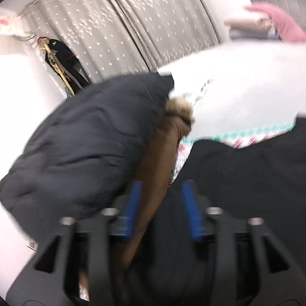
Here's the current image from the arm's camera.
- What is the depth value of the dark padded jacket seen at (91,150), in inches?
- around 5.4 inches
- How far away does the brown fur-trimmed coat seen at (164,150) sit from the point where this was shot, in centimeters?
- around 21.9 centimeters
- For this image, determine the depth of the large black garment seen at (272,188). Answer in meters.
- around 0.114 meters
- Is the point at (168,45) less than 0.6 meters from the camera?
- no
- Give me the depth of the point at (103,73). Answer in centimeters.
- around 142.6 centimeters
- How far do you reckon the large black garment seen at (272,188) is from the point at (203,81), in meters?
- around 0.473 meters
